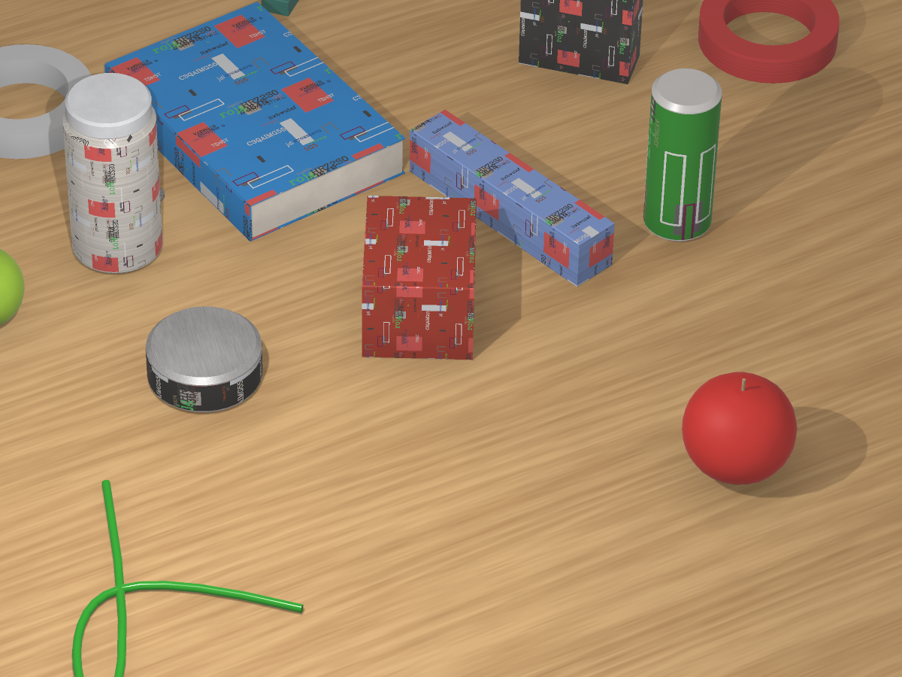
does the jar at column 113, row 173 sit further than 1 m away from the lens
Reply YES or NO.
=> YES.
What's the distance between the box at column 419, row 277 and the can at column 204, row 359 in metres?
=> Around 0.17 m.
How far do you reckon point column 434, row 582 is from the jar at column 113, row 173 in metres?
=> Around 0.41 m.
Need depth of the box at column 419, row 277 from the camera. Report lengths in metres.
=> Around 2.64 m.
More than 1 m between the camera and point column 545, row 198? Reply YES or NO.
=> YES.
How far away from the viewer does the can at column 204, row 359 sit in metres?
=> Around 2.62 m.
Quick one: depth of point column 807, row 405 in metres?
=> Around 2.65 m.
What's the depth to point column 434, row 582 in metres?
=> Around 2.51 m.
